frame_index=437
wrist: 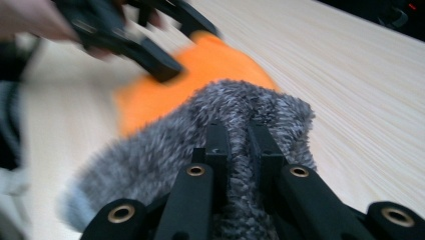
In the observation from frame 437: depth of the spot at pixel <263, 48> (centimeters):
35.9
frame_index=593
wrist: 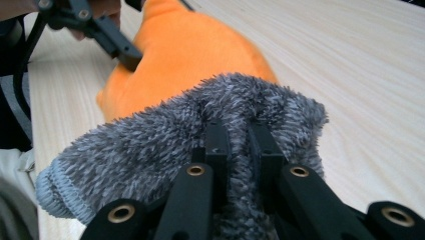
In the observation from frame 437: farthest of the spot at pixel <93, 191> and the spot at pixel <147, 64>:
spot at pixel <147, 64>
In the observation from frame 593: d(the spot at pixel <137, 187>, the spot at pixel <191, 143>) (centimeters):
3.0
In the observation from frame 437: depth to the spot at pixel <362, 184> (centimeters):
19.3
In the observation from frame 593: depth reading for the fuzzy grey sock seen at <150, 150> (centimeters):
9.3
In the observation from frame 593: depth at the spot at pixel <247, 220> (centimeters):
7.6
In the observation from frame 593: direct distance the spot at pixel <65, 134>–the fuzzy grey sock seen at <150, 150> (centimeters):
17.3
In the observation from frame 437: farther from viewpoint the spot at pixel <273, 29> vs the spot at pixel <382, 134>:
spot at pixel <273, 29>
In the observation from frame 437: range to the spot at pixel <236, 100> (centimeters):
12.1
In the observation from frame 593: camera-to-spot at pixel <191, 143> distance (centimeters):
10.1
